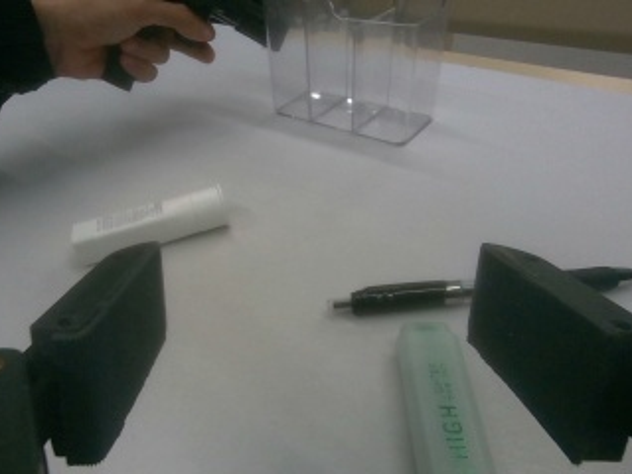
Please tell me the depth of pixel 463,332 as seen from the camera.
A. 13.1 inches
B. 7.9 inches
B
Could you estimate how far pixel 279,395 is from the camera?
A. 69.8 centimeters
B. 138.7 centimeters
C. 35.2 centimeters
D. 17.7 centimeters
D
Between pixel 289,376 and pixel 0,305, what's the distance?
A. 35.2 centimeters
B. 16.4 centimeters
B
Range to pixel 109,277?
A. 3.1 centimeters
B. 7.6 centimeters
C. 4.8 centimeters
B
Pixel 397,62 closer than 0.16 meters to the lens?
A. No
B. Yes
A
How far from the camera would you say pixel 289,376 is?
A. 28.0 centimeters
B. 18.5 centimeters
B
